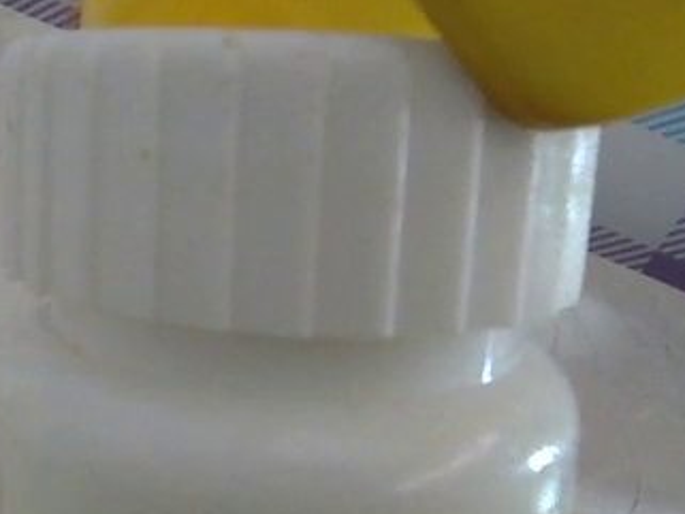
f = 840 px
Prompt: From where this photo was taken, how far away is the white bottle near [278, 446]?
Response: about 44 millimetres

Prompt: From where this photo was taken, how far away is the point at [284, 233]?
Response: about 42 millimetres

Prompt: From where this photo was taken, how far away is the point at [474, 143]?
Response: about 46 millimetres

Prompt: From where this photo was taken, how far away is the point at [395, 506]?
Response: about 45 millimetres

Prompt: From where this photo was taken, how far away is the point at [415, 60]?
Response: about 44 millimetres

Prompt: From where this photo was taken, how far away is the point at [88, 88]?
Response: about 42 millimetres

